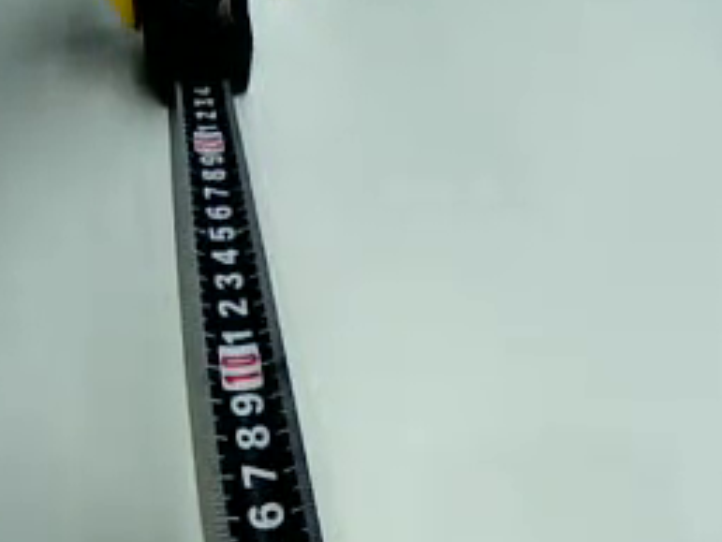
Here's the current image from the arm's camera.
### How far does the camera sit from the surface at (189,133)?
about 0.214 meters

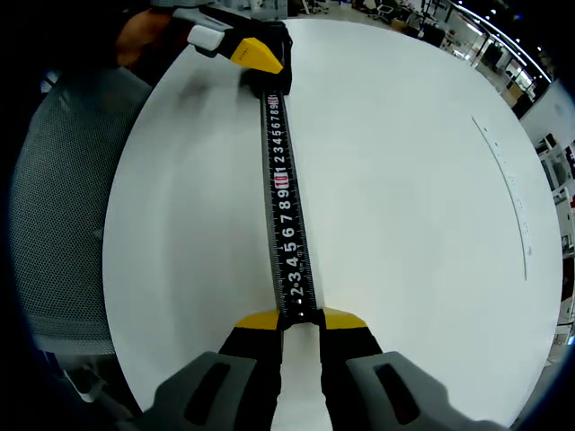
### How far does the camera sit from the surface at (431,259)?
about 0.135 meters

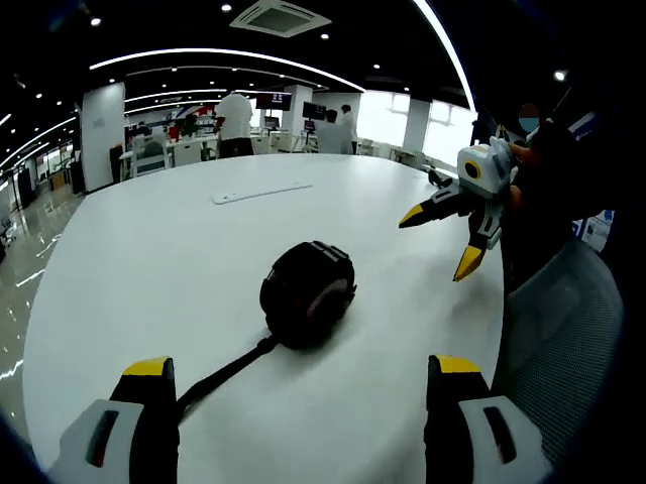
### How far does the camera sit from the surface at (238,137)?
about 2.364 meters

